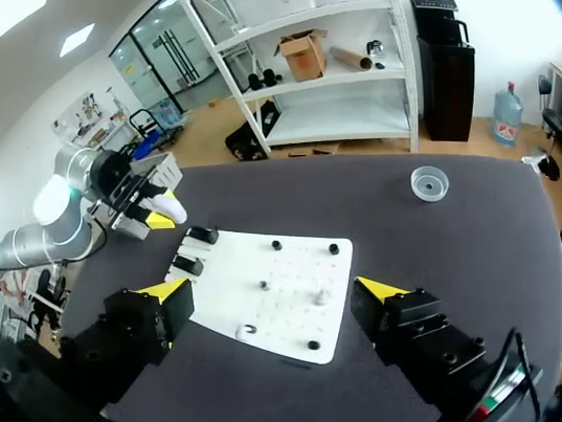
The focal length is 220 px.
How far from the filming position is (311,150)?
1.610 metres

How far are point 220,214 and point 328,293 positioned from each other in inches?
9.99

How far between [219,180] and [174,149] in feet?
9.291

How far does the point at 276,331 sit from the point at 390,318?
8.08 inches

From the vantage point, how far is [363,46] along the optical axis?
1.180m

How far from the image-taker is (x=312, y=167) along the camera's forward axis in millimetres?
401

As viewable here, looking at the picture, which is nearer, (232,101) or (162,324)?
(162,324)

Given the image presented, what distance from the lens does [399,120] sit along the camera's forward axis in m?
1.289

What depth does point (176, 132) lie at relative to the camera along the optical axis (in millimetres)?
3009

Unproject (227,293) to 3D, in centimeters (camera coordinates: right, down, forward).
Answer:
(-7.5, 11.8, 29.3)

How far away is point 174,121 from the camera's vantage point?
299.0cm

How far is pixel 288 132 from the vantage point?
5.412 ft

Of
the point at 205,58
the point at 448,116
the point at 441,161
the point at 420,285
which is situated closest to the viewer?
the point at 420,285

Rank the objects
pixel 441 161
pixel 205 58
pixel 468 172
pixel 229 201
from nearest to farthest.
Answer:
pixel 468 172
pixel 441 161
pixel 229 201
pixel 205 58

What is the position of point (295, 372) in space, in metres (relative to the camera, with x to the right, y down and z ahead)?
(0.017, 0.184, 0.203)

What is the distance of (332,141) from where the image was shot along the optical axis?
5.204ft

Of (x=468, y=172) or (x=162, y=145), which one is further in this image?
(x=162, y=145)

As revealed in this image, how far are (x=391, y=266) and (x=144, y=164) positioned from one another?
2.314 feet

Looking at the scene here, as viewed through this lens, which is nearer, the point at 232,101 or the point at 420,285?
the point at 420,285

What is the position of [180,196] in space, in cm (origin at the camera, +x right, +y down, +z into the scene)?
(-24.8, -3.5, 50.8)

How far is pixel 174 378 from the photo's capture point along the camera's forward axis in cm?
23.0

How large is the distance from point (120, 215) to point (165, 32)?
12.971 ft

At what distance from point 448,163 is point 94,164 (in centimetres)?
56.7
